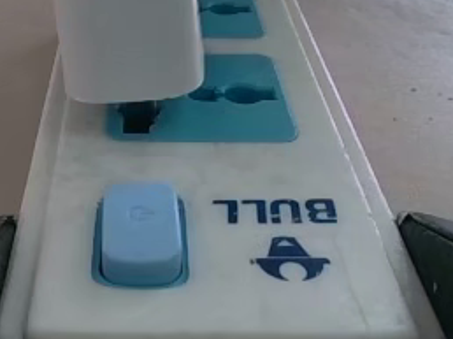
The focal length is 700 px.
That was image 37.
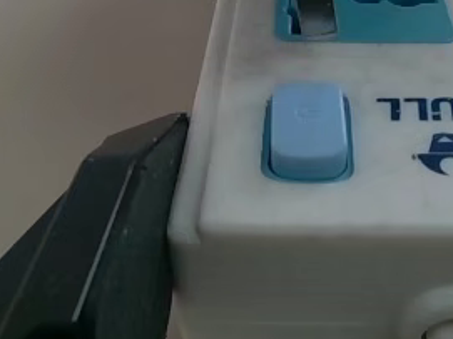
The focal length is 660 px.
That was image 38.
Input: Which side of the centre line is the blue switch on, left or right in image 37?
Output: Left
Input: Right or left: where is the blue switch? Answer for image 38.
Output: Right
